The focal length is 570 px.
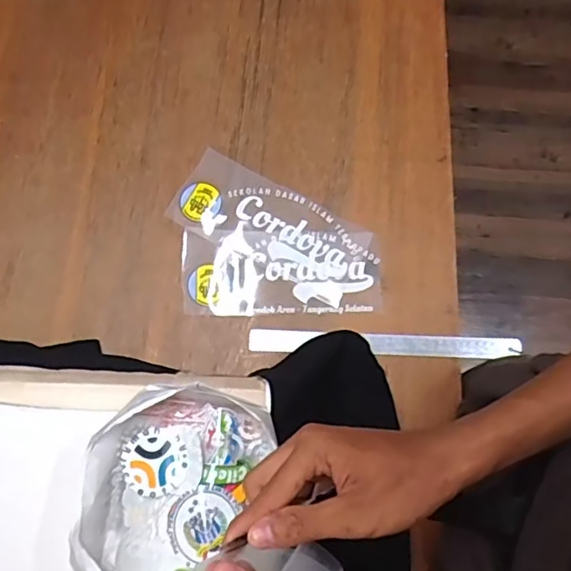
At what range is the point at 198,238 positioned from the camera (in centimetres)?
72.5

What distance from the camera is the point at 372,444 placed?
347mm

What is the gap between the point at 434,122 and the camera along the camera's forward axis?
2.555ft

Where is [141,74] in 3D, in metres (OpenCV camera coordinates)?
(-0.195, -0.287, 0.776)

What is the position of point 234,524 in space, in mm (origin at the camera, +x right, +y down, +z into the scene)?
(-31, 147, 350)

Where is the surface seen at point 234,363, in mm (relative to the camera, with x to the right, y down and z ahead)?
(-62, 95, 690)

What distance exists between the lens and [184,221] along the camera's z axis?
0.729 m

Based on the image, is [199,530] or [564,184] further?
[564,184]

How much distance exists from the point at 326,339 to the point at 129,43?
19.57 inches

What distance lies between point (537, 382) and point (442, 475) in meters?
0.098

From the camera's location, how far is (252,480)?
378 mm

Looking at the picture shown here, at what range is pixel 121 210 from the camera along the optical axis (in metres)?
0.726

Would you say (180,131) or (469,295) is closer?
(180,131)

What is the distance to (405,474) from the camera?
1.107 ft

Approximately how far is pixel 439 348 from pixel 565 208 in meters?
1.152

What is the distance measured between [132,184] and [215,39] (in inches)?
9.36

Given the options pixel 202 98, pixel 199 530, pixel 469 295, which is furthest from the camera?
pixel 469 295

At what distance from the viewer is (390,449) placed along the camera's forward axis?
34.4 cm

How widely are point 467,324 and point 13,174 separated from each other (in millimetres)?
1154

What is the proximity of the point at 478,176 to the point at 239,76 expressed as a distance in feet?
3.439

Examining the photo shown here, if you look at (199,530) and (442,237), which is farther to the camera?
(442,237)

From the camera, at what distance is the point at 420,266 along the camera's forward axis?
72.7 cm

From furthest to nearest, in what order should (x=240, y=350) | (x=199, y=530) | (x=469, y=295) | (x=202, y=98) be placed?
(x=469, y=295)
(x=202, y=98)
(x=240, y=350)
(x=199, y=530)
